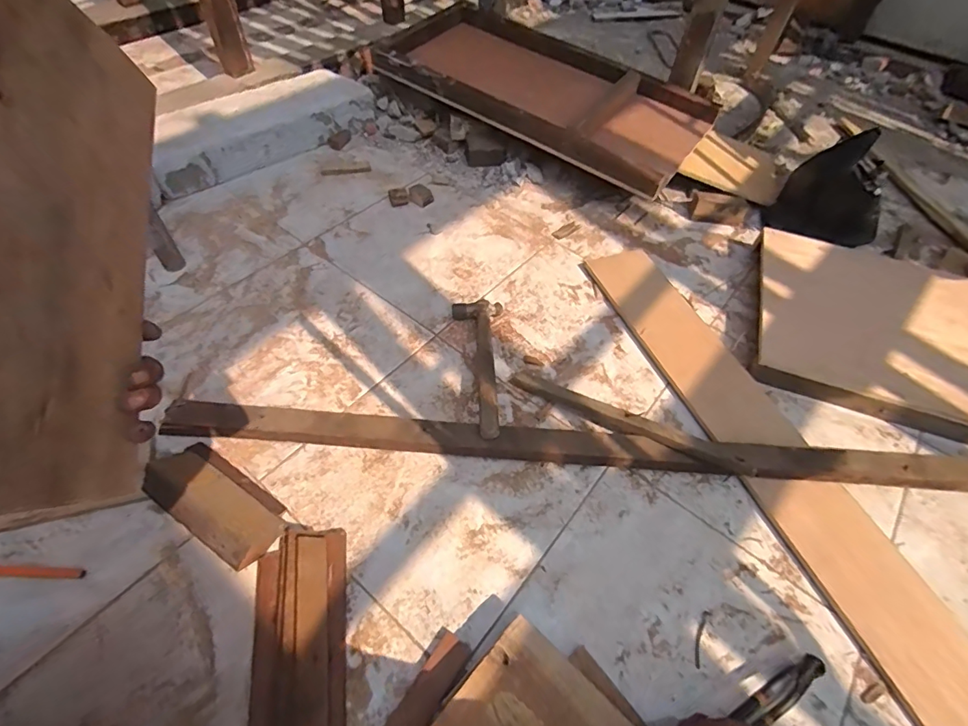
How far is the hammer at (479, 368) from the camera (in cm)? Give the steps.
Edge pixels: (482, 299), (482, 438)
Real size across the view ≈ 24.8 cm
Apparent size = 438 − 299 = 139 px
Focal length ≈ 480 px
Distance from the camera = focal length × real size / apparent size = 480 × 24.8 / 139 = 85.6 cm
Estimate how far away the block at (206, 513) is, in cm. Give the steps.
Edge pixels: (152, 459), (265, 552)
Real size across the view ≈ 21.0 cm
Apparent size = √((265 − 152)² + (552 − 459)²) = 146 px
Distance from the camera = focal length × real size / apparent size = 480 × 21.0 / 146 = 69.0 cm
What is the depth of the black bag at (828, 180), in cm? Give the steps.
Edge pixels: (761, 210), (880, 210)
Real size across the view ≈ 26.8 cm
Apparent size = 880 − 761 = 119 px
Distance from the camera = focal length × real size / apparent size = 480 × 26.8 / 119 = 108.1 cm
